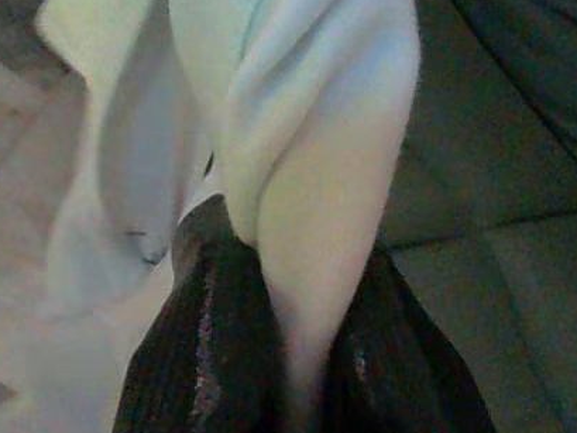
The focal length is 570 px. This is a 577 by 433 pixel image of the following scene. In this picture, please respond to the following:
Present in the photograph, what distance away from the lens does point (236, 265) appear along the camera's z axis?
0.219 feet

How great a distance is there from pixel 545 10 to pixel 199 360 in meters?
0.780

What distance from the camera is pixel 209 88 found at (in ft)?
0.231

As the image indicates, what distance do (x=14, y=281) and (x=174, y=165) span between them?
0.691 meters

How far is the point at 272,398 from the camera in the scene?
62mm

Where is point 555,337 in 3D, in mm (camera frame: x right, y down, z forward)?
(233, 106, 523)

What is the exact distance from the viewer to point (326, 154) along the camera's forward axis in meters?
0.061

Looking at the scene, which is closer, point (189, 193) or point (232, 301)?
point (232, 301)

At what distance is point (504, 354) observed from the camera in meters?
0.476

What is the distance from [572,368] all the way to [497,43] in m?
0.420

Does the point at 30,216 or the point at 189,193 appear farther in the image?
the point at 30,216

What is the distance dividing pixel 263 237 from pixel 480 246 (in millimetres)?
508

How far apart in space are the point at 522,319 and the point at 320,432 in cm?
50.2

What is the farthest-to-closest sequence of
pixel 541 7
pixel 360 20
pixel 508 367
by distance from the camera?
pixel 541 7 → pixel 508 367 → pixel 360 20

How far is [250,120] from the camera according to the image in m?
0.062

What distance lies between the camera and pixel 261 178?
6.4cm

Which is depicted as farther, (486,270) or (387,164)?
(486,270)

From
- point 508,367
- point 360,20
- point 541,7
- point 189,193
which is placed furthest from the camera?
point 541,7

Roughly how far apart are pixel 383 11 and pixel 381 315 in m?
0.033

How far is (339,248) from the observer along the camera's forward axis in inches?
2.50

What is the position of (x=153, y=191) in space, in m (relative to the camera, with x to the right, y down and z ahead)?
(-0.030, -0.005, 0.121)

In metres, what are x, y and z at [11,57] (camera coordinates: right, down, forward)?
(-0.453, -0.261, 0.864)

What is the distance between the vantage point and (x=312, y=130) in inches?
2.41
